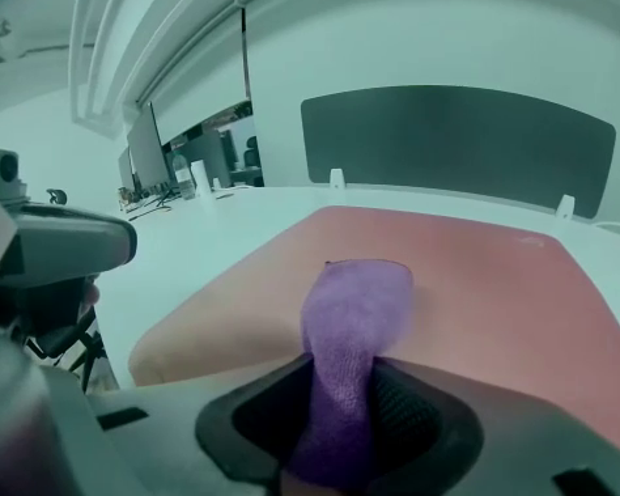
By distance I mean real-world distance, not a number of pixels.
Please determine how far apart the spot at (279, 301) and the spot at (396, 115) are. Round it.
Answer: 46 cm
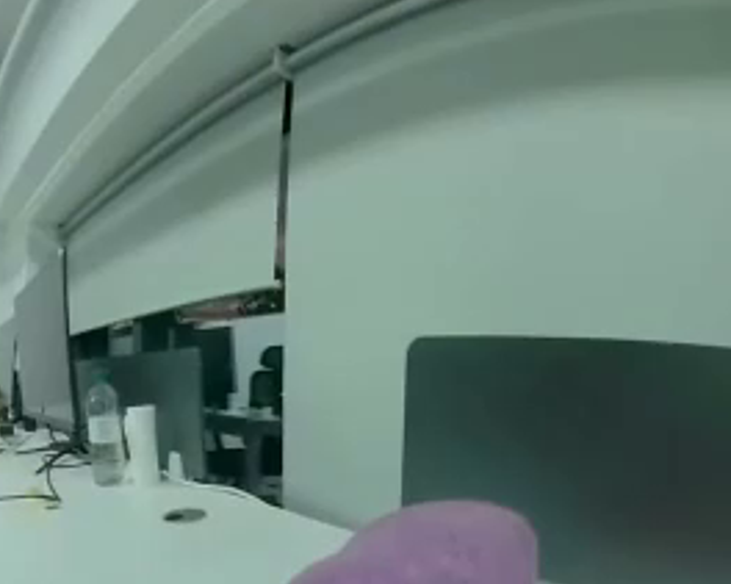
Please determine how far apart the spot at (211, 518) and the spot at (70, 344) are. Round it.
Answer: 46 cm
